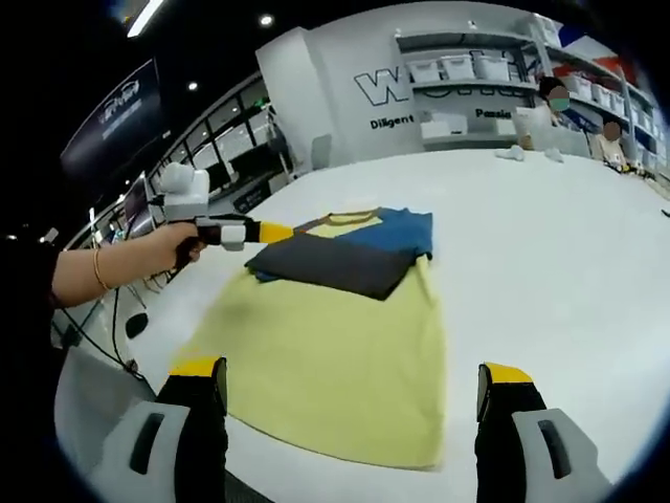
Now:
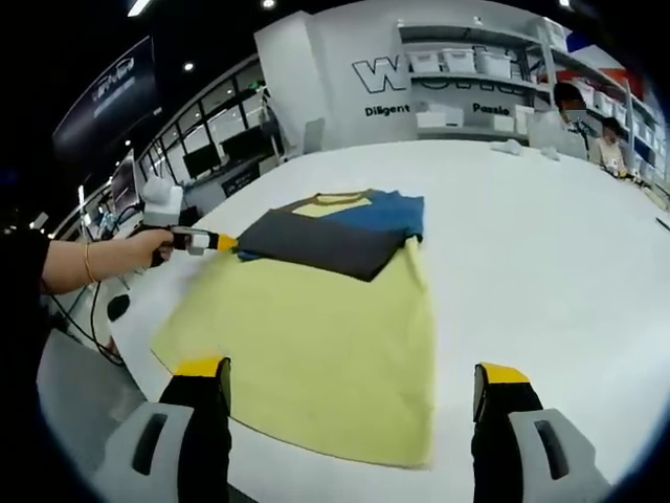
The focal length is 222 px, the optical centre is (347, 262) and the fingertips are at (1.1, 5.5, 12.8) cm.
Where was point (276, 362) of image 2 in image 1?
[295, 376]
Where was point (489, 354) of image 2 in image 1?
[494, 357]
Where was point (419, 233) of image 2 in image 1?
[429, 251]
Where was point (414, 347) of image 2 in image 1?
[425, 360]
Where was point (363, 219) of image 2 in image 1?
[375, 239]
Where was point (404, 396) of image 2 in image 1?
[415, 405]
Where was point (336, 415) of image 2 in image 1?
[352, 424]
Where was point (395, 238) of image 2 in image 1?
[406, 257]
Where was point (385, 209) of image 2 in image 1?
[396, 227]
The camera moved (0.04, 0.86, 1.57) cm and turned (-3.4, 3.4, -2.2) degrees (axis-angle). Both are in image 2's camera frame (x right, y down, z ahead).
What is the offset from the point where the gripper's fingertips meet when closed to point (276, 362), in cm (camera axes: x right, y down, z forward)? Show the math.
Same point in image 1: (295, 376)
Lens distortion: too large to triangulate
Depth by eye ≈ 18.1 cm
Right of the camera ≈ -6.5 cm
Down from the camera ≈ 9.1 cm
From the fingertips = (right, down, depth) - fingertips = (-6.5, 9.1, 18.1) - (1.1, 5.5, 12.8) = (-7.6, 3.6, 5.3) cm
Is that point where the fingertips would close? no
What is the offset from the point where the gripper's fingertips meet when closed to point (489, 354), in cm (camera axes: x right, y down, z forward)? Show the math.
Same point in image 1: (494, 357)
Lens distortion: too large to triangulate
Depth by eye ≈ 14.1 cm
Right of the camera ≈ 11.5 cm
Down from the camera ≈ 7.5 cm
From the fingertips = (right, down, depth) - fingertips = (11.5, 7.5, 14.1) - (1.1, 5.5, 12.8) = (10.4, 2.0, 1.3) cm
Is that point where the fingertips would close? no
